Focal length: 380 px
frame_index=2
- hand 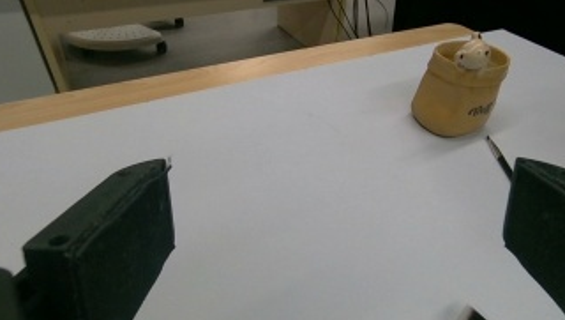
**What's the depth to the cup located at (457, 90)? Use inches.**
14

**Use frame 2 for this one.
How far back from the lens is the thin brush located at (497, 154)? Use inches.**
15

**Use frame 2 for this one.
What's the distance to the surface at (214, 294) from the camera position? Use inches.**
10

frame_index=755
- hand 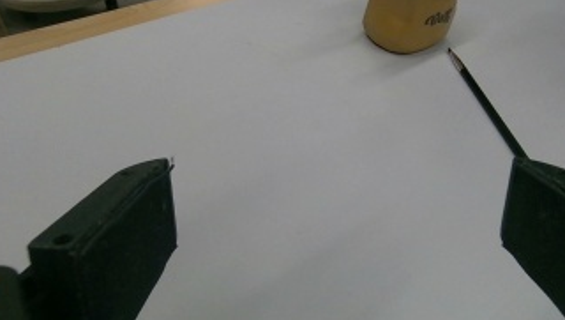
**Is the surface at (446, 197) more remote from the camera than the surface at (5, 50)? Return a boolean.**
false

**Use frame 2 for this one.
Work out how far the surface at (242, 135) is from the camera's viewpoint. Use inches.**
15

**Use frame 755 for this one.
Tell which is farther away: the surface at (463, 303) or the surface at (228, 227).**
surface at (228, 227)

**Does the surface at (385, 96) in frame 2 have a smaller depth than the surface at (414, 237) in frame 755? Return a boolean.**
false

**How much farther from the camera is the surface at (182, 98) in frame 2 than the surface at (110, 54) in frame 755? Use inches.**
3

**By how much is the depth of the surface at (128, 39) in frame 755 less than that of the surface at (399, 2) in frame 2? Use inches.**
45

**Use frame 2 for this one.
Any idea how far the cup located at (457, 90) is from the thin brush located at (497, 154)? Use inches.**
3

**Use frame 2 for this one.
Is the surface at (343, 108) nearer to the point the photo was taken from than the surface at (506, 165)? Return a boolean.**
false

